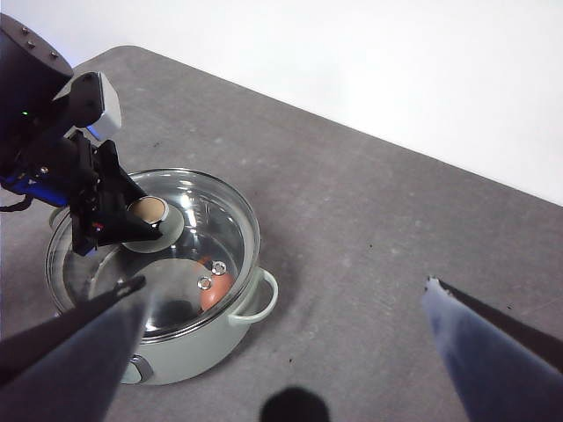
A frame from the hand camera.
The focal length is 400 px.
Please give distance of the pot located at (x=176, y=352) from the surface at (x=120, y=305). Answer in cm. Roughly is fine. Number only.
34

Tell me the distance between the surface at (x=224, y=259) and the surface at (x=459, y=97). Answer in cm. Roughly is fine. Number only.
51

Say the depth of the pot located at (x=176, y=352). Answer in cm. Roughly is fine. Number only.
42

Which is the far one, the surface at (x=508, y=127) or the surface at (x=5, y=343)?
surface at (x=508, y=127)

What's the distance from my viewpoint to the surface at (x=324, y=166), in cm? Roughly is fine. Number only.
79

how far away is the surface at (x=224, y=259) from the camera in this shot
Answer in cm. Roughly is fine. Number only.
55

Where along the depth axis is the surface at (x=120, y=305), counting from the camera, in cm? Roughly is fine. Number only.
11

